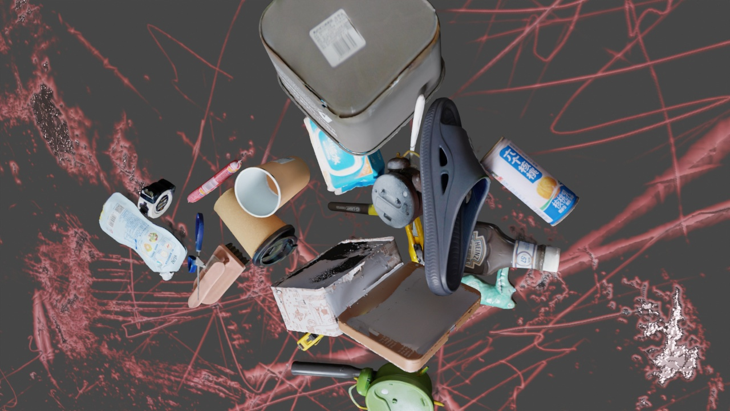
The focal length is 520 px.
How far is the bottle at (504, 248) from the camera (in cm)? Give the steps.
Edges: (469, 246), (559, 267)
Actual size across the view ≈ 13.7 cm
Apparent size = √((559 - 469)² + (267 - 246)²) = 92 px
Depth = focal length · actual size / apparent size = 520 · 13.7 / 92 = 77.4 cm
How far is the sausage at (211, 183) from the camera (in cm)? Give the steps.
Edges: (188, 202), (243, 159)
Actual size across the view ≈ 12.6 cm
Apparent size = √((243 - 188)² + (202 - 159)²) = 70 px
Depth = focal length · actual size / apparent size = 520 · 12.6 / 70 = 93.6 cm
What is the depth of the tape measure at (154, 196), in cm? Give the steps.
Edges: (165, 179), (145, 216)
Actual size across the view ≈ 7.8 cm
Apparent size = √((165 - 145)² + (216 - 179)²) = 42 px
Depth = focal length · actual size / apparent size = 520 · 7.8 / 42 = 96.6 cm
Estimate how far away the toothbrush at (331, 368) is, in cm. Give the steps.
Edges: (291, 365), (372, 371)
Actual size across the view ≈ 15.0 cm
Apparent size = √((372 - 291)² + (371 - 365)²) = 81 px
Depth = focal length · actual size / apparent size = 520 · 15.0 / 81 = 96.3 cm
